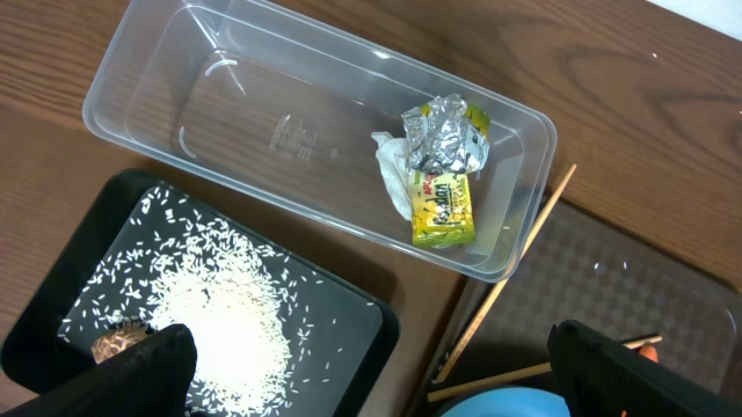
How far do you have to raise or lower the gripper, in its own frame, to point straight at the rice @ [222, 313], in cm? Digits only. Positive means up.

-15.9

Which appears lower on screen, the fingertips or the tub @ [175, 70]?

the fingertips

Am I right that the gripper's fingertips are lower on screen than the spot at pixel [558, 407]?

no

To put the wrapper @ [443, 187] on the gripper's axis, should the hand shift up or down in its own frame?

down

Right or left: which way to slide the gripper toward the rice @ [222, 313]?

left

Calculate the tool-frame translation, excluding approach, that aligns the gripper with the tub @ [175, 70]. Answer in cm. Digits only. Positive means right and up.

[-17.0, 3.9]

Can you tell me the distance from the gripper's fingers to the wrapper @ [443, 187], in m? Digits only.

0.247

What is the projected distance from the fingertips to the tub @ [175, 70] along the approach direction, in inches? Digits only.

10.6

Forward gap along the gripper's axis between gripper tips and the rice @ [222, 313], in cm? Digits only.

19.0

